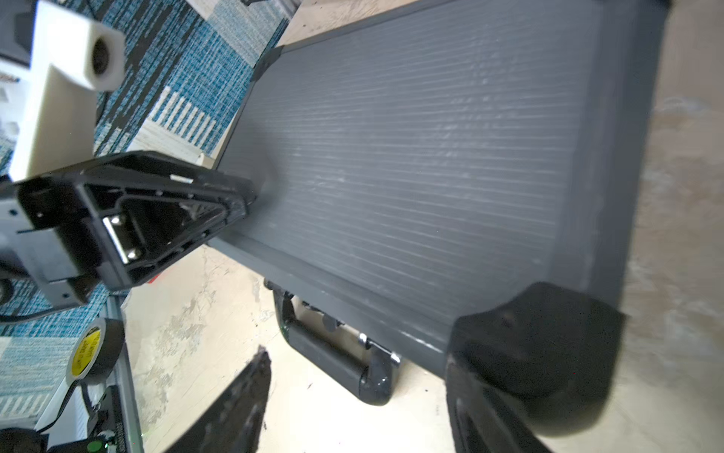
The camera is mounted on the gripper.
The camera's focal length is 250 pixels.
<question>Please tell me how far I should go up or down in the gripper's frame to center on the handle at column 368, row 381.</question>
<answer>It's 9.4 centimeters down in the gripper's frame.</answer>
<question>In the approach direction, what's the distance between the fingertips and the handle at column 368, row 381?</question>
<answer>Estimated 5.9 centimeters.</answer>
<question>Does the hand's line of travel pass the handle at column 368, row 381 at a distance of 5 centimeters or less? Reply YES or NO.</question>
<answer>NO.</answer>
